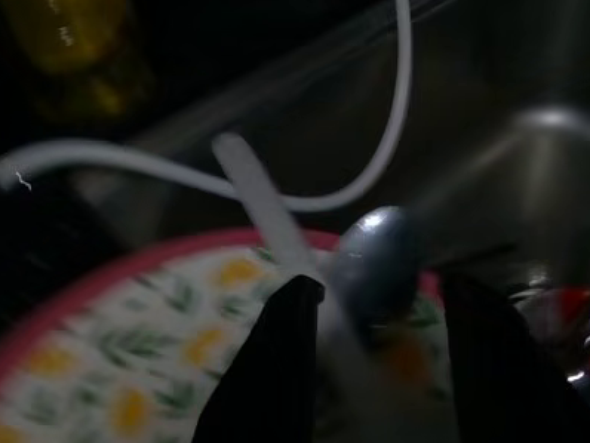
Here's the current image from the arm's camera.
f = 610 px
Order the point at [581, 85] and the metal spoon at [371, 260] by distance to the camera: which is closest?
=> the metal spoon at [371, 260]
